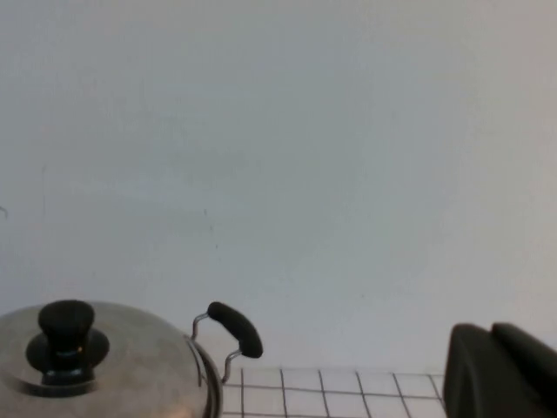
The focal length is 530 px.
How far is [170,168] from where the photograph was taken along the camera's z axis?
524 mm

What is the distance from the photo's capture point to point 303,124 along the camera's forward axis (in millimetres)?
522

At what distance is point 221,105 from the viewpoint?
504mm

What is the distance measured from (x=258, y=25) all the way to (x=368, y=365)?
427 millimetres

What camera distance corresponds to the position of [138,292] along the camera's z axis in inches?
22.86

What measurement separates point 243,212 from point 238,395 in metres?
0.214

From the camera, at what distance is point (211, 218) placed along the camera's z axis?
553 mm

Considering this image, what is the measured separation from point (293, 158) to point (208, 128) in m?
0.090

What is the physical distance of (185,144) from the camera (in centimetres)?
51.5

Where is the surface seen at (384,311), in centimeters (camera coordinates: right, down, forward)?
(12.9, 10.9, 63.6)

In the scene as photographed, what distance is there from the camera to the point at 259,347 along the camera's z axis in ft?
1.464

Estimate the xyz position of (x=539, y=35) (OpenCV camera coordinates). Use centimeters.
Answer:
(25.2, -17.8, 51.2)

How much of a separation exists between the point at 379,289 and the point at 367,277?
2.4 centimetres

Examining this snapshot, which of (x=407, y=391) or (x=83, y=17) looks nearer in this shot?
(x=83, y=17)

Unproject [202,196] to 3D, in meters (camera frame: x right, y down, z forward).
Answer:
(-0.076, -0.025, 0.541)

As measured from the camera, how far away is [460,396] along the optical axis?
0.107 metres

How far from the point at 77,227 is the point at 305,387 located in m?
0.319

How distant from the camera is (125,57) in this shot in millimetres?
475

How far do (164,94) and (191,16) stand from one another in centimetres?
7.3
